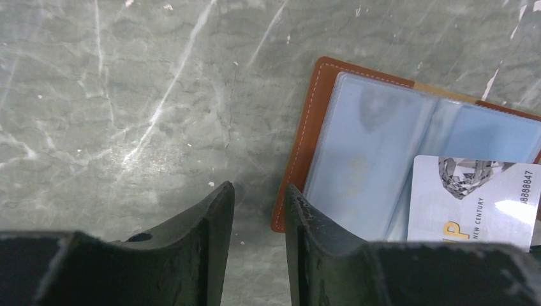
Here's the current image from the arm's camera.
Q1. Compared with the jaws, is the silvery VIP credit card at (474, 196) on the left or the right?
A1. I'd say right.

